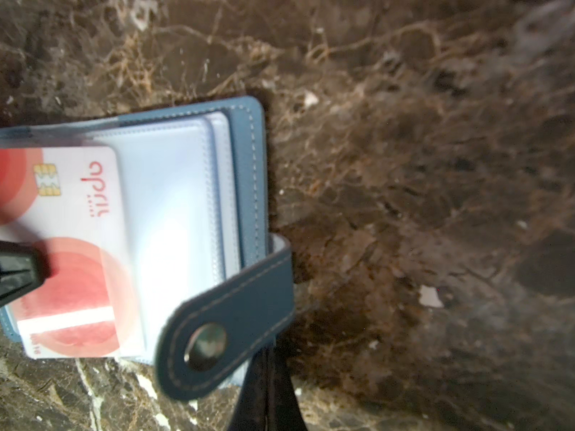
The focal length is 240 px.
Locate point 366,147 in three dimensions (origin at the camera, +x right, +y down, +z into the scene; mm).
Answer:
(23, -19, 75)

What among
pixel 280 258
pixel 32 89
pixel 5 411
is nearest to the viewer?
pixel 280 258

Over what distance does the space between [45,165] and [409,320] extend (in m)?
0.137

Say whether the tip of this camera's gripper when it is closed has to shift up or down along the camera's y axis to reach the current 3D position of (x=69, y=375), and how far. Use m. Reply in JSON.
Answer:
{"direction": "down", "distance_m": 0.040}

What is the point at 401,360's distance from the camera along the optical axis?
8.5 centimetres

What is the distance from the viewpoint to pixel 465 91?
2.68 inches

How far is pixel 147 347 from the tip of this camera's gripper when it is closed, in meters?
0.050

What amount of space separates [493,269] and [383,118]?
51mm

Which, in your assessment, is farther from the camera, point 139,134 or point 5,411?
point 5,411

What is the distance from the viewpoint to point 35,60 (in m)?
0.096

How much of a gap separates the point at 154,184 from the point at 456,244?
9.7cm

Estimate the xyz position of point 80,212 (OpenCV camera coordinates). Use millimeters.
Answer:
(-79, -1, 85)

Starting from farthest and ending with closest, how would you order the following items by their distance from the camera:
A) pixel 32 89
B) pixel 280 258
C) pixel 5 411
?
1. pixel 5 411
2. pixel 32 89
3. pixel 280 258

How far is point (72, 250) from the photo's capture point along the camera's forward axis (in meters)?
0.088

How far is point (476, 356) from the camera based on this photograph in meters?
0.080

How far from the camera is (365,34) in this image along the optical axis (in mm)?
70

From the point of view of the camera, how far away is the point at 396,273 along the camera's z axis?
3.17 inches

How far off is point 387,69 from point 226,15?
5.1 cm

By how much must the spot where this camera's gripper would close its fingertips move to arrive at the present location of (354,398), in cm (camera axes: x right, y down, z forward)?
(3.5, 1.1, 0.0)

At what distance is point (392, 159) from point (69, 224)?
116 millimetres

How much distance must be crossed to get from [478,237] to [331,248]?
4.0cm

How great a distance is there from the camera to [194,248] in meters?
0.083

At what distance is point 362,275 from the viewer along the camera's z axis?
0.083m

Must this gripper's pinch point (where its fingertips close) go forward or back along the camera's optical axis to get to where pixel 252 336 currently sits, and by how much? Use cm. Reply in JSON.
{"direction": "back", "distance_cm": 3.1}

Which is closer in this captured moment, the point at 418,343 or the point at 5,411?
the point at 418,343

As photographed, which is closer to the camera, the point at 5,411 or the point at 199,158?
the point at 199,158

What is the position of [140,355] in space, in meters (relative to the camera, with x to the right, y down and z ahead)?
(-0.065, 0.058, 0.099)
